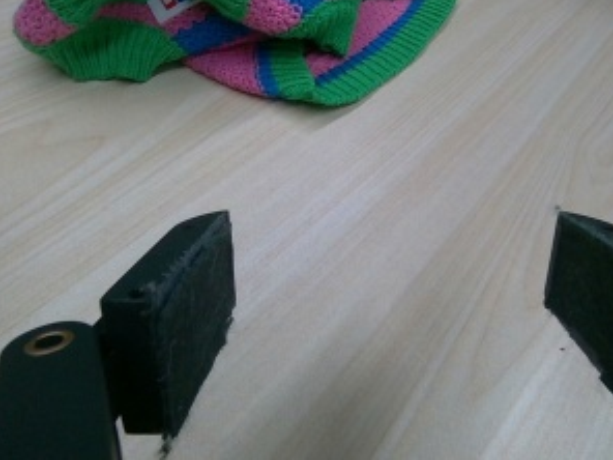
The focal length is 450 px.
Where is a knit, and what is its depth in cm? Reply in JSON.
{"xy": [295, 30], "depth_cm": 19.3}
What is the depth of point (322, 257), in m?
0.163
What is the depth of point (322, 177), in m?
0.185
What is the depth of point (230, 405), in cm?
13.1
